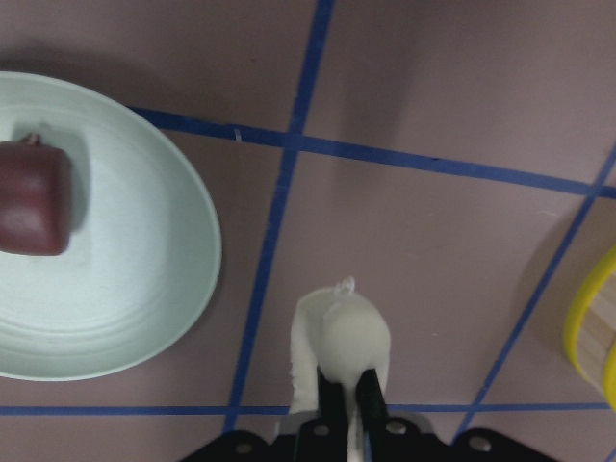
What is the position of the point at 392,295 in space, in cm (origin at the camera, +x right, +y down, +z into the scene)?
(6.4, 5.2, 35.5)

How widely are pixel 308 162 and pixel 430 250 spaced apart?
0.12 meters

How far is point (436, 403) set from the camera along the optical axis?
1.418 feet

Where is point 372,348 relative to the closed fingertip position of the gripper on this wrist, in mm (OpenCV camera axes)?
(10, -16, 0)

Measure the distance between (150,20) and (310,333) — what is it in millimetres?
181

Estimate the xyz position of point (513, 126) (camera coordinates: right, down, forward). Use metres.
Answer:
(0.137, -0.071, 0.304)

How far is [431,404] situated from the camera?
0.43 metres

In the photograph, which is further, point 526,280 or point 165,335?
point 526,280

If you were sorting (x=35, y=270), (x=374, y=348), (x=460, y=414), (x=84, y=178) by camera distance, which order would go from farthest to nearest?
1. (x=460, y=414)
2. (x=35, y=270)
3. (x=84, y=178)
4. (x=374, y=348)

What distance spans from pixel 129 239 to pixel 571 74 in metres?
0.31

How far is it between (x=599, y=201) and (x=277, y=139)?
0.26 meters

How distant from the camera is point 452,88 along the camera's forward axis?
282 millimetres

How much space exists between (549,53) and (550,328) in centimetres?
25.2

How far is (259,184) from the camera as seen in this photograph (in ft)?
0.94

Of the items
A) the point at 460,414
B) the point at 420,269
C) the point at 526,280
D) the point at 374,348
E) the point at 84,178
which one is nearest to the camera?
the point at 374,348

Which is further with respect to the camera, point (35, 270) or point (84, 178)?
point (35, 270)

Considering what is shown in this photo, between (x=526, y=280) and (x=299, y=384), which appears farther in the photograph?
(x=526, y=280)

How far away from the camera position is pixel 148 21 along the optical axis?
0.23 metres

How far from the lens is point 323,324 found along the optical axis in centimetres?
16.5

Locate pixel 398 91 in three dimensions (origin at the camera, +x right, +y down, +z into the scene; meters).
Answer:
(0.054, -0.086, 0.276)

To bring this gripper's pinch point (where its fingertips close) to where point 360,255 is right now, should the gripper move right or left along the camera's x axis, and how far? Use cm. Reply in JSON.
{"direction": "right", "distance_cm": 2.4}

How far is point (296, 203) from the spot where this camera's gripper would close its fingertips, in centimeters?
16.0

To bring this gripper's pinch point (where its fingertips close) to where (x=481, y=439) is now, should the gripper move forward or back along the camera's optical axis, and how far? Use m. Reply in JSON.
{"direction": "back", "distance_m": 0.055}

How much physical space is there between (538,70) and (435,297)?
18.3 cm

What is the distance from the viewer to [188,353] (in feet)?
1.12

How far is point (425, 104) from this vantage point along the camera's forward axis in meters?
0.28

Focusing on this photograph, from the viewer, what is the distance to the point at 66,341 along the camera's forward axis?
30.5 centimetres
